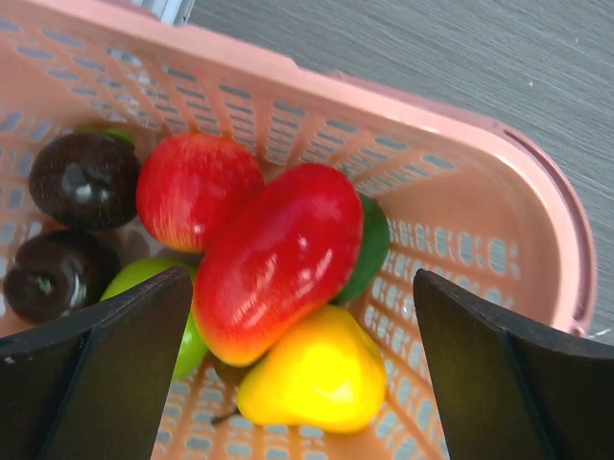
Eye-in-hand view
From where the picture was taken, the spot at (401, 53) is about 29.7 centimeters away.
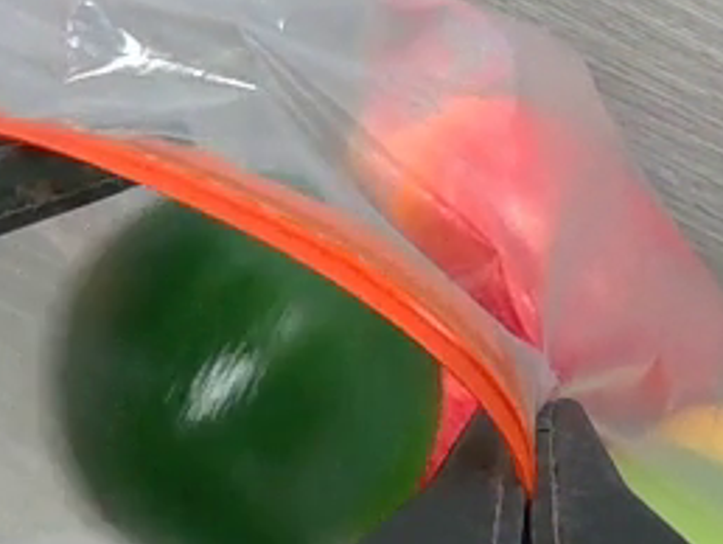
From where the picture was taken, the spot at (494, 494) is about 10.4 centimeters away.
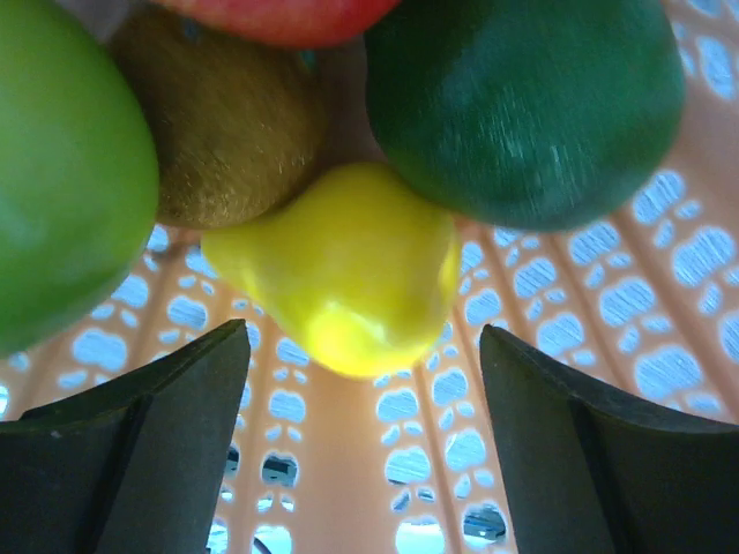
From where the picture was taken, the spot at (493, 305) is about 16.3 centimeters away.
